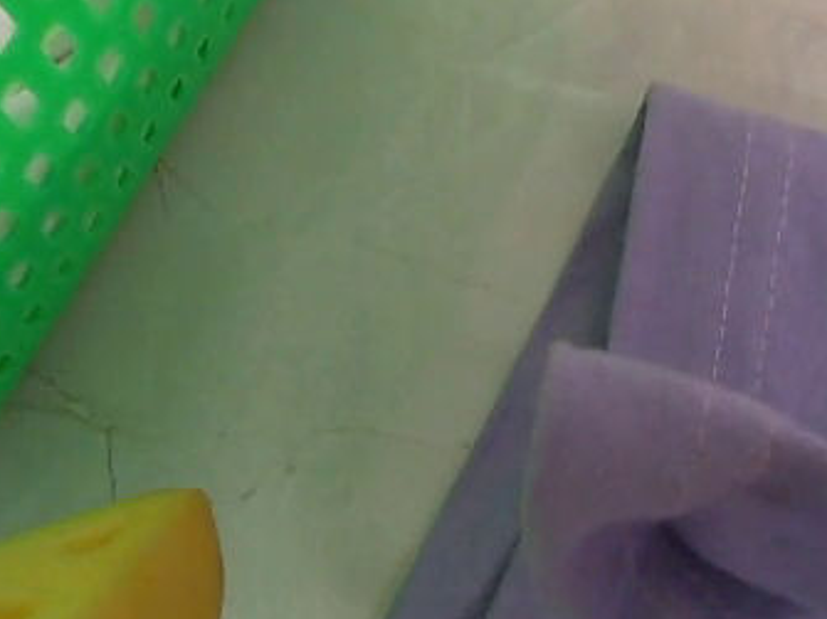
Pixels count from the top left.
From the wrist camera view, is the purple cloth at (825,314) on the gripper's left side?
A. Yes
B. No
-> B
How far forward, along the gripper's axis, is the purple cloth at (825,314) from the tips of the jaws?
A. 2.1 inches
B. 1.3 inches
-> A
